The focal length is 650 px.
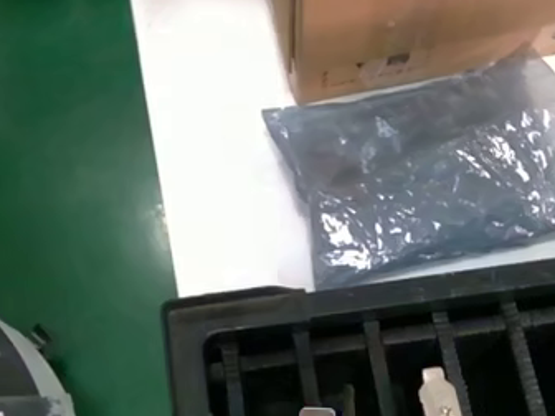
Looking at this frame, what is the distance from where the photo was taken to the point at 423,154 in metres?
0.504

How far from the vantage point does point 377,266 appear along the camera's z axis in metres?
0.472

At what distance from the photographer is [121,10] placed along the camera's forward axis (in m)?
1.518

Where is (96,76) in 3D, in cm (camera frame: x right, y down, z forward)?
(-39.1, -28.1, 143.4)

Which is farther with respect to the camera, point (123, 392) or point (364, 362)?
point (123, 392)

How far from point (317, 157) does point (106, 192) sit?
0.882 meters

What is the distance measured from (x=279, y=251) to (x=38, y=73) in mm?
1116

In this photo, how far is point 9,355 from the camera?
918 millimetres

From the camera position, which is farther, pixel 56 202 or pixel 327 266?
pixel 56 202

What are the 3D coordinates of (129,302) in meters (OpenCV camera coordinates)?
(-0.276, 0.178, 1.201)

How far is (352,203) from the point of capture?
1.591 ft

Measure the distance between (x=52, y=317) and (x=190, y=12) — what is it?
2.515ft

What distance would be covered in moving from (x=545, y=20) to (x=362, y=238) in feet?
0.787

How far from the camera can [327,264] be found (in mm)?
471

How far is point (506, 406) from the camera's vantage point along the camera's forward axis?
1.205ft

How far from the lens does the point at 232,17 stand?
61.6cm

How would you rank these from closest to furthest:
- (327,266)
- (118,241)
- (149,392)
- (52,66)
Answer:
(327,266) → (149,392) → (118,241) → (52,66)

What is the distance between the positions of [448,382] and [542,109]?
26.6 cm

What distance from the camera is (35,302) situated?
120.5 cm

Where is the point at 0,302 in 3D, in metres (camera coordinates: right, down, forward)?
(-0.521, 0.179, 1.207)

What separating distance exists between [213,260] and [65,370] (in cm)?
76.4

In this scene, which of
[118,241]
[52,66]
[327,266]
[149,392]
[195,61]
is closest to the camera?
[327,266]

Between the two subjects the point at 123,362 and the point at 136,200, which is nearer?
the point at 123,362
